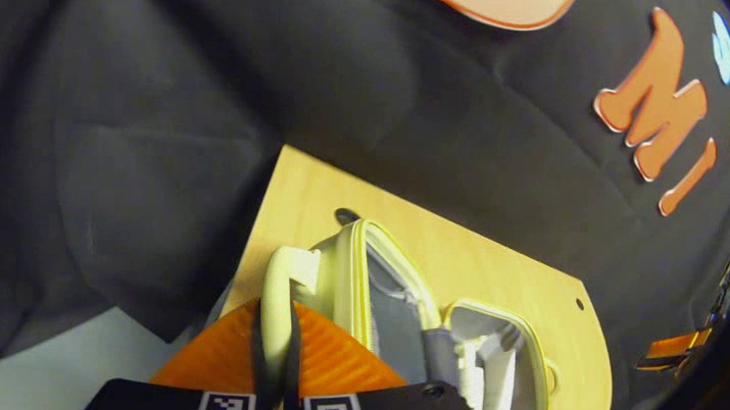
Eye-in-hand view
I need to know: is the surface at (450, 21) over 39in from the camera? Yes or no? No
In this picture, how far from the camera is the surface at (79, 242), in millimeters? 507mm
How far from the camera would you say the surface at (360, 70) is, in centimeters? 47.8cm
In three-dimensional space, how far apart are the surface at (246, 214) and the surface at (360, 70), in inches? 17.3in
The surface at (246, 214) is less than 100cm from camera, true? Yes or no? Yes
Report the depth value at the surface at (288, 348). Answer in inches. 4.1in
